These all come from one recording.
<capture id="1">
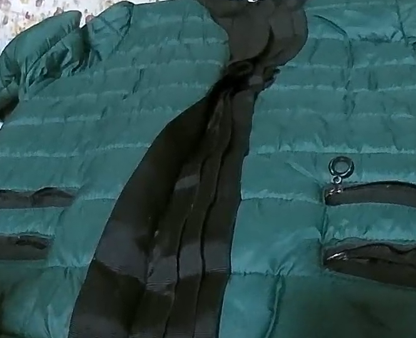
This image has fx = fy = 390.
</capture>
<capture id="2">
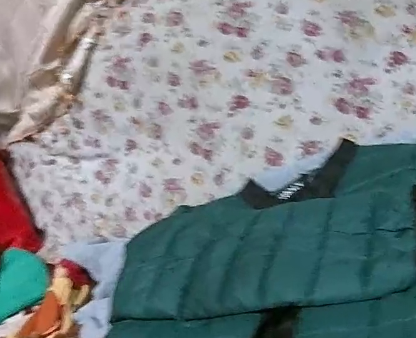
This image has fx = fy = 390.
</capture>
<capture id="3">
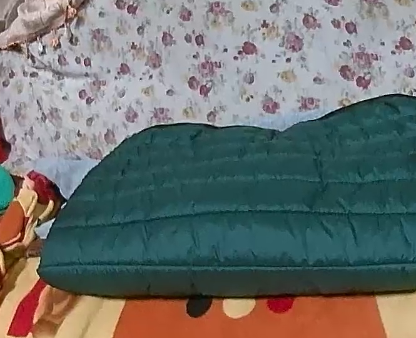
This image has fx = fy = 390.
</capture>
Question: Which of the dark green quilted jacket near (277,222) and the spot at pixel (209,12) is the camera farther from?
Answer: The more distant is the spot at pixel (209,12).

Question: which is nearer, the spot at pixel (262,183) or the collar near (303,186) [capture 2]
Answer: I'd say the collar near (303,186).

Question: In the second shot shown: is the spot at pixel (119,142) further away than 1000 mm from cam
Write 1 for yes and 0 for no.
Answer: 0

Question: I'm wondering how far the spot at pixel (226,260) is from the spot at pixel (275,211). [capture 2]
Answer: 84 mm

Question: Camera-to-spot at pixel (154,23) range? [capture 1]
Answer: About 455 mm.

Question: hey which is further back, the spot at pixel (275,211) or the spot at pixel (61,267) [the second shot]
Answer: The spot at pixel (61,267).

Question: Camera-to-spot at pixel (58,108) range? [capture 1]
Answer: Roughly 345 mm.

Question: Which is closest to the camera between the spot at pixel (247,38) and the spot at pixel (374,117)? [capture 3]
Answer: The spot at pixel (374,117) is closer to the camera.

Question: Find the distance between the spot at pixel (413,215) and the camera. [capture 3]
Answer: That's 269 mm.

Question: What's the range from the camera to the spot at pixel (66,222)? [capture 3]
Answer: 398 mm or so.

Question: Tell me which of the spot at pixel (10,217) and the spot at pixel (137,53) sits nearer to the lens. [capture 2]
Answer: The spot at pixel (137,53) is closer to the camera.

